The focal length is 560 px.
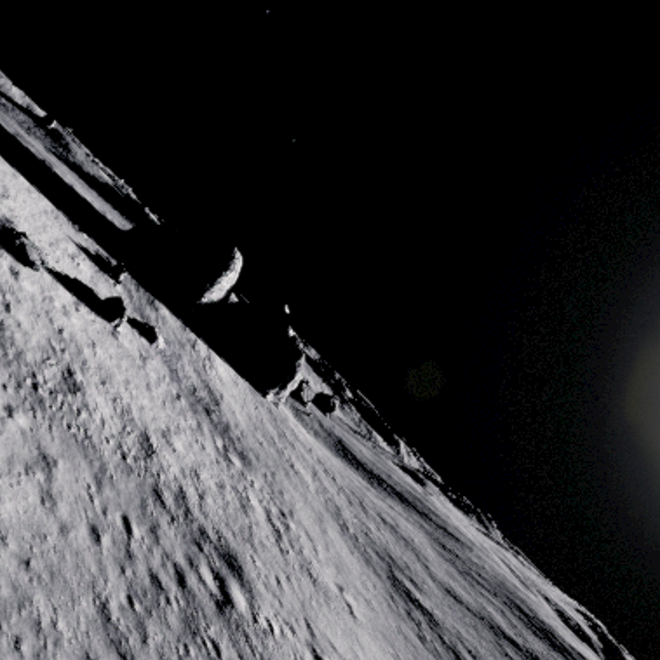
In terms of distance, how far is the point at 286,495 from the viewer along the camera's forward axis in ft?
105

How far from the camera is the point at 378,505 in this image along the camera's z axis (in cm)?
5800

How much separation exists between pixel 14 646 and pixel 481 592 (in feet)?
185

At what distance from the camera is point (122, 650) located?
10.6 metres

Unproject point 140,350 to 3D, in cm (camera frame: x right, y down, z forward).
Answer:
(-984, 123, 2845)

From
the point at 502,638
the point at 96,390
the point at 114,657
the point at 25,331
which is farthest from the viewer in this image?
the point at 502,638

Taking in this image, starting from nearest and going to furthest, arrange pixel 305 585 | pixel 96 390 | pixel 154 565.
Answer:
pixel 154 565, pixel 96 390, pixel 305 585

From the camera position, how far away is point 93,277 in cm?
2990

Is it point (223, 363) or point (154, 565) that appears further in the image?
point (223, 363)

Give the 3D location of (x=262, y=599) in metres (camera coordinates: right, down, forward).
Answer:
(-2.31, 9.18, 18.02)

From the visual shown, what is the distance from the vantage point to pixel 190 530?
17.8m

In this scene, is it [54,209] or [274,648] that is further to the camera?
[54,209]

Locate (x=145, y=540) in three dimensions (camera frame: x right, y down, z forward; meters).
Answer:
(-5.10, 5.86, 14.73)

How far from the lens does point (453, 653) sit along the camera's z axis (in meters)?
31.8

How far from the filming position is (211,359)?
42.2m

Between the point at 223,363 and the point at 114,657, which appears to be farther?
the point at 223,363

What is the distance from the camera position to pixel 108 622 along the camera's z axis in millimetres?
10883

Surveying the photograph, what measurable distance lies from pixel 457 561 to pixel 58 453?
197ft

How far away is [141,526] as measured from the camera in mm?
15165

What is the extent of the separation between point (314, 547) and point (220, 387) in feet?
47.6

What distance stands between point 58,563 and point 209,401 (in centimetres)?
2295

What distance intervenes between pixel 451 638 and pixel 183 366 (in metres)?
24.3

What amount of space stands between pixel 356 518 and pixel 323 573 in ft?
55.6
